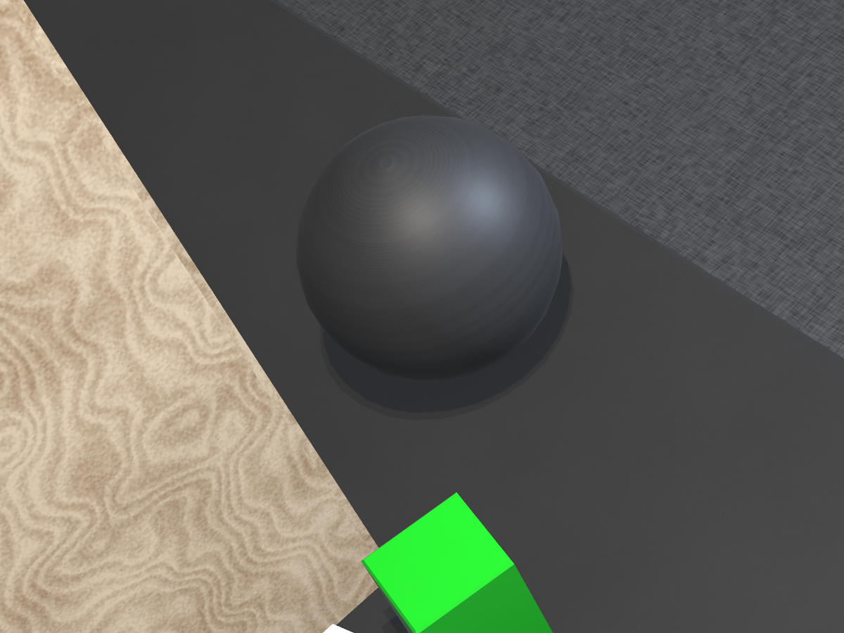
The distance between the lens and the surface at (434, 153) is 55.1 cm.
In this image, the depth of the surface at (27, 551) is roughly 47.7 cm.
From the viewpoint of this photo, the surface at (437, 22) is 183.8 cm away.
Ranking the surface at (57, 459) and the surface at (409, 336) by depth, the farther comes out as the surface at (409, 336).
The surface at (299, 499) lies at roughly 52.4 cm from the camera.
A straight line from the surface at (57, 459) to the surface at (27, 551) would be 2.4 cm long.
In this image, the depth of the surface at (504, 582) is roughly 50.8 cm.
